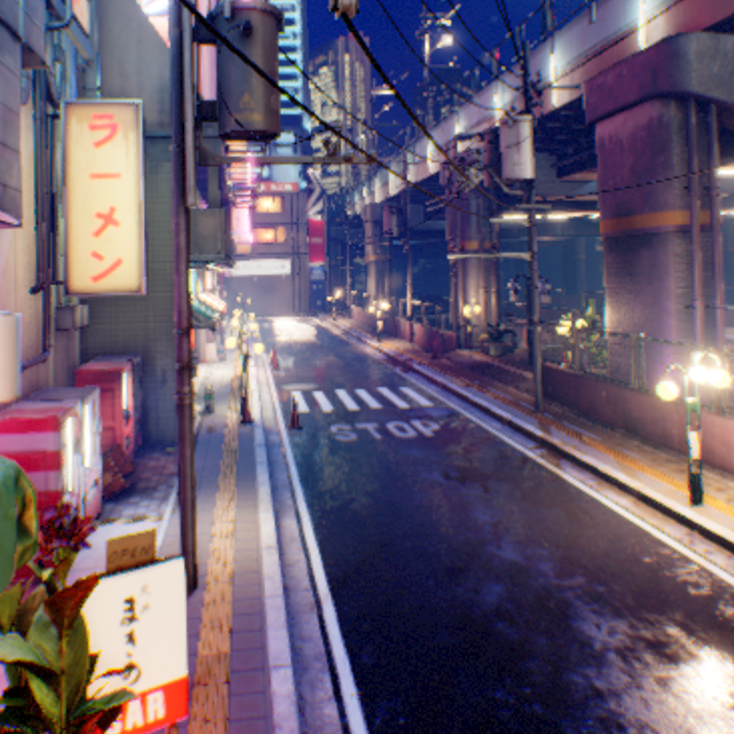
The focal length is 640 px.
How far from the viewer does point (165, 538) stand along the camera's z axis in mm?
9788

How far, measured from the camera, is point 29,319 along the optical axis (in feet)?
31.5

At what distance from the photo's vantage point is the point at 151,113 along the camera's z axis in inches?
547

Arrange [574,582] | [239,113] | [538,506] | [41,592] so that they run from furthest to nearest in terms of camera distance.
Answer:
[538,506], [574,582], [239,113], [41,592]

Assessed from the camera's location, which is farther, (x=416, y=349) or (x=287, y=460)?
(x=416, y=349)

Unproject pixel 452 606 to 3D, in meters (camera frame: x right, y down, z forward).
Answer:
(0.97, 2.77, 8.44)

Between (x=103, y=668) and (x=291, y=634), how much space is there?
315 centimetres

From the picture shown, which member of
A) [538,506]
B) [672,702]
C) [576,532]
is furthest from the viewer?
[538,506]

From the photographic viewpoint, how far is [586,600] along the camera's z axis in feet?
28.3

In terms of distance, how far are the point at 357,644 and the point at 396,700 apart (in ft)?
3.19

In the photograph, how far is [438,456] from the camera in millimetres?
14640

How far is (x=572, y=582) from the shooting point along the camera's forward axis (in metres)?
9.06

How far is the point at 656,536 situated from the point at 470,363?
1559cm

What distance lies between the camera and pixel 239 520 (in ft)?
34.4

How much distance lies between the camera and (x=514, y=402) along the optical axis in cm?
1915

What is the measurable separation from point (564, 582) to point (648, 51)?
513 inches

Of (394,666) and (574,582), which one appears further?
(574,582)

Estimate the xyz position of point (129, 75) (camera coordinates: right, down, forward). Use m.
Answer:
(-5.56, -6.82, 13.67)

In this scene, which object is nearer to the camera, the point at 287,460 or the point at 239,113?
the point at 239,113

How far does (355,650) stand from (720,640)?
391cm

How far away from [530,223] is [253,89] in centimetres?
1171

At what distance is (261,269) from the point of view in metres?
60.2

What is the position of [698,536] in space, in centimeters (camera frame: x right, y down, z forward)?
(482, 235, 1046)
